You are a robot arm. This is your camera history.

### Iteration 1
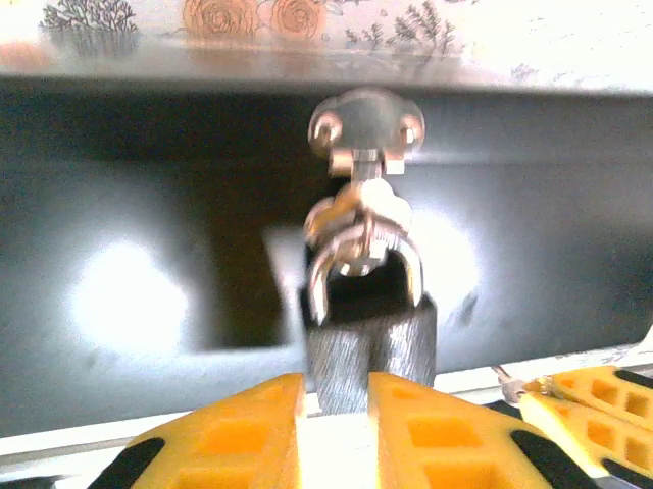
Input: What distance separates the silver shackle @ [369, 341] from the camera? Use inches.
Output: 8.9
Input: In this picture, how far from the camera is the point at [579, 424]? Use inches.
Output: 6.5
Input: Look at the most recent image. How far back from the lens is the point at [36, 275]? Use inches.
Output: 10.1
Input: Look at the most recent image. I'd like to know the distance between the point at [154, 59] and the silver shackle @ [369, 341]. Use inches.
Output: 7.8

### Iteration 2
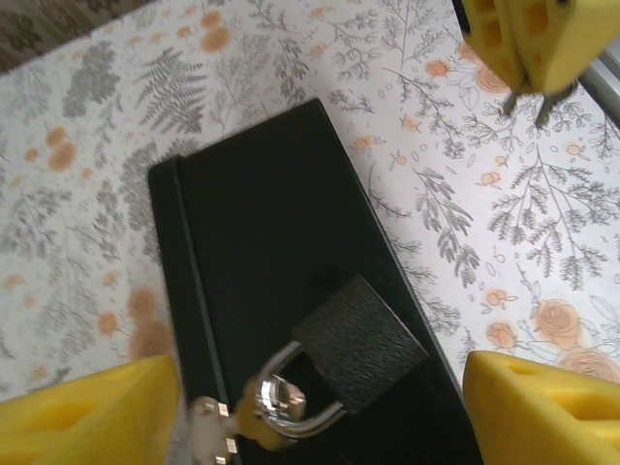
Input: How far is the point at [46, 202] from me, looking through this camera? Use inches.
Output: 17.4
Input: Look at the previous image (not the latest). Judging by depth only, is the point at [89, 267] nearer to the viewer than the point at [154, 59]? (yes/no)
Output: No
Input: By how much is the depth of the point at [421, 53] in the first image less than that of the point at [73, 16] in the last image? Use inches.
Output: 12.8
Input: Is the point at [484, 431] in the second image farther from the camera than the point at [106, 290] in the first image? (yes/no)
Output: No
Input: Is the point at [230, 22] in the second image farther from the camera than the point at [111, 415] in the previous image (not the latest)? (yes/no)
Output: Yes
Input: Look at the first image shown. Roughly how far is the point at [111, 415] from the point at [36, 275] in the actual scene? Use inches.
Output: 5.2
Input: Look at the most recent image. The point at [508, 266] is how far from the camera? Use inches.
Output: 11.1
